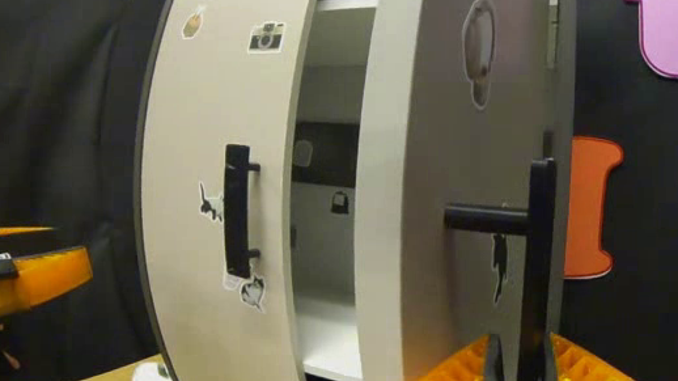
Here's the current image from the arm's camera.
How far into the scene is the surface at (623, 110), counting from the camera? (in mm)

The camera is 656 millimetres from the surface at (623, 110).

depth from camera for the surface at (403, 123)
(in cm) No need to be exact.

It's roughly 13 centimetres from the lens.

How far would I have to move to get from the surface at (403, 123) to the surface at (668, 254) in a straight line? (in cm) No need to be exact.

They're about 78 centimetres apart.

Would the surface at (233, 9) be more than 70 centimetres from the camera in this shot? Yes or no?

No.

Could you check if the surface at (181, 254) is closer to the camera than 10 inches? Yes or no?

No.

